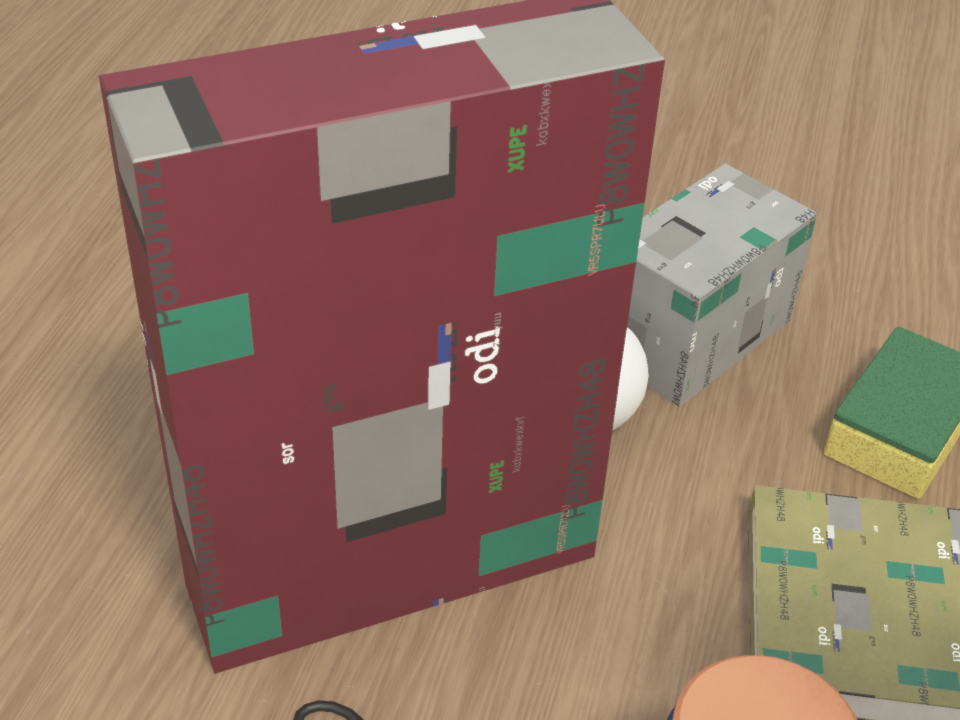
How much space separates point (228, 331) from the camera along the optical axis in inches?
20.42

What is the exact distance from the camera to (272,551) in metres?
0.61

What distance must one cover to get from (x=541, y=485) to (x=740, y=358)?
0.698ft

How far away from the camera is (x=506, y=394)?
601mm

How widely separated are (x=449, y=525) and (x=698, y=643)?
13.4 centimetres

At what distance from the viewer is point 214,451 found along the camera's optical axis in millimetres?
556

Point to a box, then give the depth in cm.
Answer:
(385,306), 54.1 cm

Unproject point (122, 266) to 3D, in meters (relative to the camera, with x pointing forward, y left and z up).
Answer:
(0.860, 0.216, 0.056)

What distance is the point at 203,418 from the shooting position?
0.54 metres

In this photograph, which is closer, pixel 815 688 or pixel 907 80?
pixel 815 688

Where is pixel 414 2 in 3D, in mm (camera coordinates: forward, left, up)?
(1105, 51, 277)

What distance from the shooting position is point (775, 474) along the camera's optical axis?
29.69 inches

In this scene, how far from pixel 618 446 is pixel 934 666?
7.91 inches

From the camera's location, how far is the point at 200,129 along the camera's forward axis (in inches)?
18.52

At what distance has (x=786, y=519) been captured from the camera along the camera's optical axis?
70.5cm

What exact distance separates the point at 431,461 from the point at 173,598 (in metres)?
0.16

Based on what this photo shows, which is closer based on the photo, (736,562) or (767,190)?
(736,562)

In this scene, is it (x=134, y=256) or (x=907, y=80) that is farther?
(x=907, y=80)
